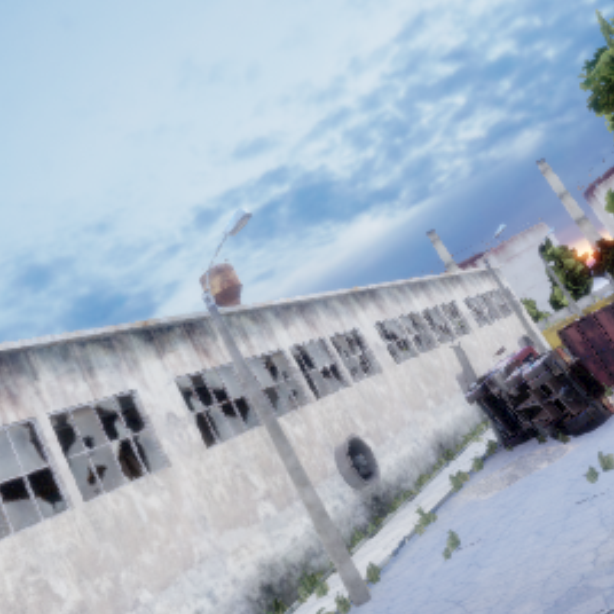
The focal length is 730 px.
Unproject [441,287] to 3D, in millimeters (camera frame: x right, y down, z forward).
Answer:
(9490, -1649, 54444)

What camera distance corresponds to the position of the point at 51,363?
2095 centimetres

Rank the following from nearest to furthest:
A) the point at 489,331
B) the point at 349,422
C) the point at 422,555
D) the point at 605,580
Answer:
1. the point at 605,580
2. the point at 422,555
3. the point at 349,422
4. the point at 489,331

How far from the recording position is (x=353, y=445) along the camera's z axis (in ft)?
105

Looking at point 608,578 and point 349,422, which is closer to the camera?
point 608,578

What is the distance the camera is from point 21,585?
55.8ft

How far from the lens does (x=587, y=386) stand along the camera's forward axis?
85.8 feet

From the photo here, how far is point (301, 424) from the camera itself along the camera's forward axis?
98.2 ft

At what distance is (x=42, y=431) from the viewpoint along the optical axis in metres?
19.6

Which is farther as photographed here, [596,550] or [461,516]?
[461,516]

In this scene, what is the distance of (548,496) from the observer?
2010cm

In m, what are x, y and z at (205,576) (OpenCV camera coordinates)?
(-3.05, 7.63, 21.76)

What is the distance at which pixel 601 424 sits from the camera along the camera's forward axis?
84.7 ft

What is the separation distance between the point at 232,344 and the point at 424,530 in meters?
9.07

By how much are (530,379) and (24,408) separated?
16765 millimetres

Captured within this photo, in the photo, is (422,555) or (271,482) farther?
(271,482)

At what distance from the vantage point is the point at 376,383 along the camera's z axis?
37.4 metres

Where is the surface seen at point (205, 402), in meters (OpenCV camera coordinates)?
(-7.48, 6.55, 52.54)

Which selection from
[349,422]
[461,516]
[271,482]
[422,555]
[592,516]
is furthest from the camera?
[349,422]

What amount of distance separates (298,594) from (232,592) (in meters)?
2.24

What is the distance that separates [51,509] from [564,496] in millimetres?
19878

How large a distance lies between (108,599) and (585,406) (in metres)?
16.7

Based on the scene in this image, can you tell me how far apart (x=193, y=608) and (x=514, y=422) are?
53.7 ft
